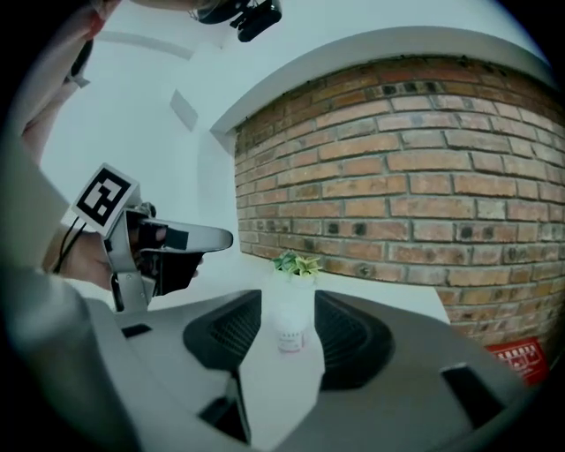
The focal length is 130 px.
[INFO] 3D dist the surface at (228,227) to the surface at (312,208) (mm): 459
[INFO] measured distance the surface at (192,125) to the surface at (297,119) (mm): 602
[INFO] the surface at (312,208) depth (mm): 424
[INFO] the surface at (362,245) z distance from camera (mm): 338
